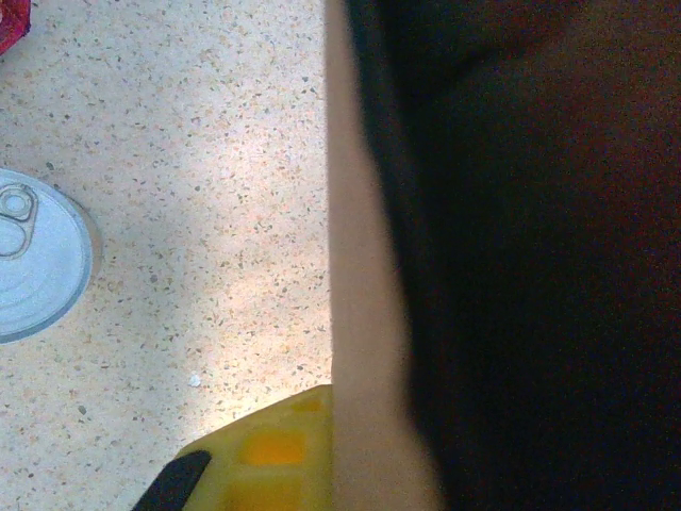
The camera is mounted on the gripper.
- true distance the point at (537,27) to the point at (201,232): 21.2cm
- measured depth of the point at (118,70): 24.3cm
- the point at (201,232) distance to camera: 26.7cm
